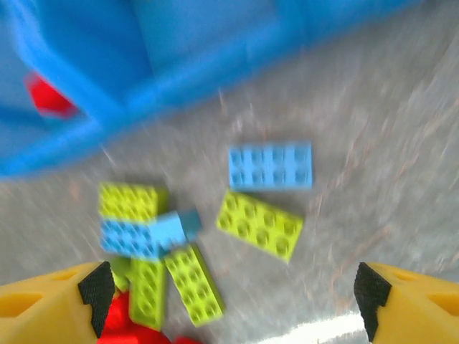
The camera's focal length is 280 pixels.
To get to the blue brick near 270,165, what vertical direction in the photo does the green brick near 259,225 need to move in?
up

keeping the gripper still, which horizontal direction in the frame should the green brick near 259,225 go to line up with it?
left

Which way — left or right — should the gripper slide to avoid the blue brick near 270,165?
left

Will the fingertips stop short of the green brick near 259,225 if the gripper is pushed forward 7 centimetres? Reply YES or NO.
YES

